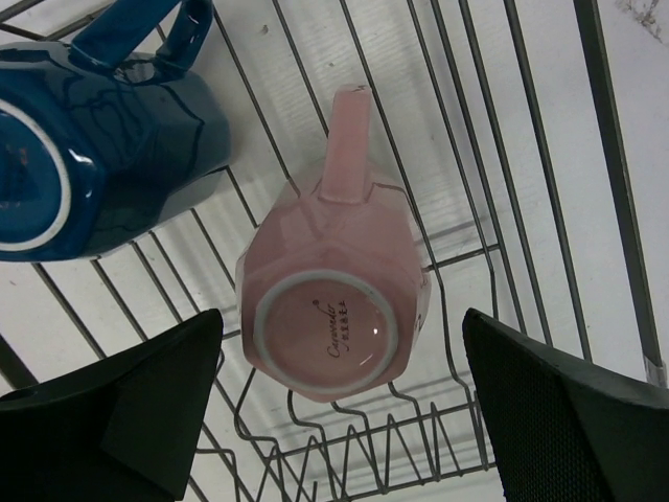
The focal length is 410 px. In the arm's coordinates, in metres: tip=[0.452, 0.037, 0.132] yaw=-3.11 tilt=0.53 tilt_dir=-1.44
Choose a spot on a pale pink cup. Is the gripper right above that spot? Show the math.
Pale pink cup: pixel (332, 284)
Going straight down, the gripper lands at: (339, 306)
Gap right in the picture ≈ -0.001 m
Gap up in the picture ≈ 0.015 m
Picture right, in the arm's axes = (cos(yaw), sin(yaw)) = (cos(-3.11), sin(-3.11)) = (-1.000, -0.032)
Picture up, in the arm's axes = (-sin(yaw), cos(yaw)) = (0.032, -1.000)
Move = gap right × picture right + gap up × picture up = -0.001 × (-1.000, -0.032) + 0.015 × (0.032, -1.000) = (0.001, -0.015) m
Target = tip + move = (0.452, 0.037) + (0.001, -0.015) = (0.453, 0.022) m
Distance to move = √(0.001² + (-0.015)²) = 0.015 m
Lined up (within 0.02 m)? 0.015 < 0.02, so yes
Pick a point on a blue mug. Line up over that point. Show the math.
Blue mug: pixel (115, 135)
Going straight down, the gripper lands at: (339, 306)
Gap right in the picture ≈ -0.070 m
Gap up in the picture ≈ 0.060 m
Picture right, in the arm's axes = (cos(yaw), sin(yaw)) = (cos(-3.11), sin(-3.11)) = (-1.000, -0.032)
Picture up, in the arm's axes = (-sin(yaw), cos(yaw)) = (0.032, -1.000)
Move = gap right × picture right + gap up × picture up = -0.070 × (-1.000, -0.032) + 0.060 × (0.032, -1.000) = (0.072, -0.058) m
Target = tip + move = (0.452, 0.037) + (0.072, -0.058) = (0.524, -0.021) m
Distance to move = √(0.072² + (-0.058)²) = 0.092 m
Already lined up (within 0.02 m)? 0.092 ≥ 0.02, so no
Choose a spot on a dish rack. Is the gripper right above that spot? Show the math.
Dish rack: pixel (273, 445)
Going straight down, the gripper lands at: (339, 306)
Gap right in the picture ≈ -0.062 m
Gap up in the picture ≈ -0.189 m
Picture right, in the arm's axes = (cos(yaw), sin(yaw)) = (cos(-3.11), sin(-3.11)) = (-1.000, -0.032)
Picture up, in the arm's axes = (-sin(yaw), cos(yaw)) = (0.032, -1.000)
Move = gap right × picture right + gap up × picture up = -0.062 × (-1.000, -0.032) + (-0.189) × (0.032, -1.000) = (0.056, 0.191) m
Target = tip + move = (0.452, 0.037) + (0.056, 0.191) = (0.508, 0.228) m
Distance to move = √(0.056² + 0.191²) = 0.199 m
Lined up (within 0.02 m)? 0.199 ≥ 0.02, so no
